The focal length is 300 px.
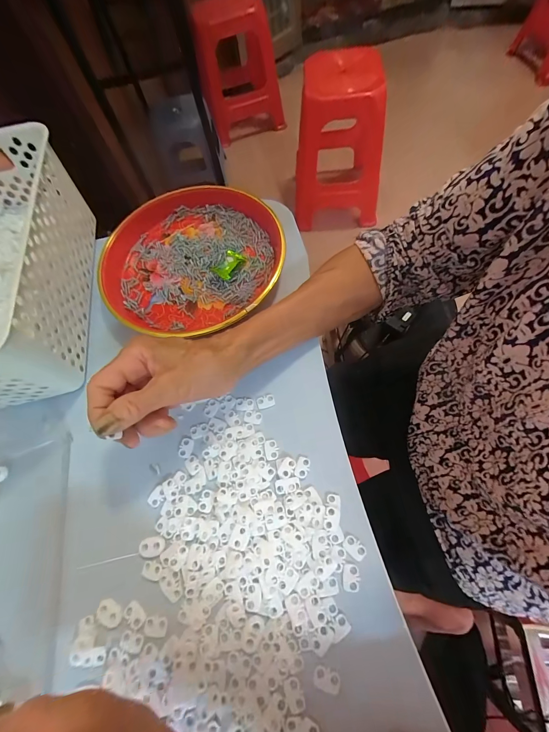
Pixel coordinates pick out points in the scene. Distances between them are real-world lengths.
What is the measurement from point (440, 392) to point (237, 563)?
28.7 cm

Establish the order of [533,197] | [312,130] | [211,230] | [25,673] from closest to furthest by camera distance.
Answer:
[533,197], [25,673], [211,230], [312,130]

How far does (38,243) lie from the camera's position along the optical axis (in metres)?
0.29

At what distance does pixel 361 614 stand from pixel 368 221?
1.52m

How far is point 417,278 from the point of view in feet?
1.03

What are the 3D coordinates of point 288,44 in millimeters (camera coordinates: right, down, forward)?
(93, -2128, 1976)

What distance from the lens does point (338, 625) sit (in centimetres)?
22.1

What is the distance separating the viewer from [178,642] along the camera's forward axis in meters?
0.23

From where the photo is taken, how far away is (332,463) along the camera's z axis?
0.28 metres

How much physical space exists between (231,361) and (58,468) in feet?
0.73

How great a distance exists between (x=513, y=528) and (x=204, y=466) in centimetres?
28.6

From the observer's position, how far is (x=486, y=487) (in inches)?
11.16

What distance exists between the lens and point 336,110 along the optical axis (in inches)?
40.90

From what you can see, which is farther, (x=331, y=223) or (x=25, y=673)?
(x=331, y=223)

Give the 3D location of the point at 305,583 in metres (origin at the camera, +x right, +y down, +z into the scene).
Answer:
(0.024, 0.170, 0.233)

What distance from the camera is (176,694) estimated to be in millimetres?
212

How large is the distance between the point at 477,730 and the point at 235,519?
94.5 centimetres

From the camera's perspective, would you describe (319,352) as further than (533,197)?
Yes

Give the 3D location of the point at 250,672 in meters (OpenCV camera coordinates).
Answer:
(-0.017, 0.223, 0.216)

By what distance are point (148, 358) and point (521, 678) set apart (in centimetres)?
107.2

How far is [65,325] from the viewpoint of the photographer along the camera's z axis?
1.026 feet

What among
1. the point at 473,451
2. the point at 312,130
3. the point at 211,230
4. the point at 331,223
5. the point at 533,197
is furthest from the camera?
the point at 331,223

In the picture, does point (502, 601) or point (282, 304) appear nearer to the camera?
point (282, 304)
